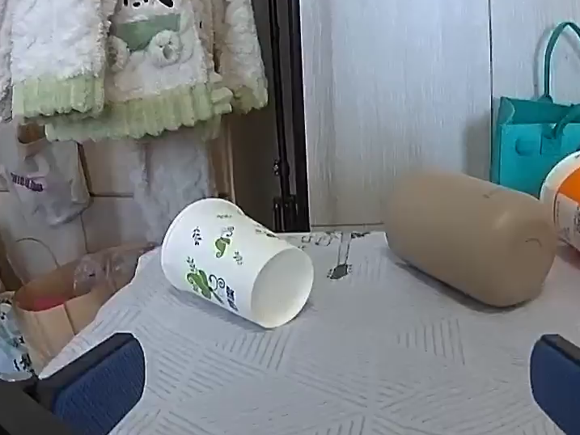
The tan bottle located at (487, 241) is fixed. To meet it, should the teal felt tote located at (536, 135) go farther from the camera or closer to the camera? Reply with one of those two words. Answer: closer
Is the gripper opening of 11 centimetres wide enough to fit around the tan bottle located at (487, 241)? Answer: Yes
Which direction must the teal felt tote located at (536, 135) be moved, horizontally, to be centred in the photograph? Answer: left
Moving the tan bottle located at (487, 241) toward the teal felt tote located at (536, 135): up or down, as seen in the picture? Answer: up
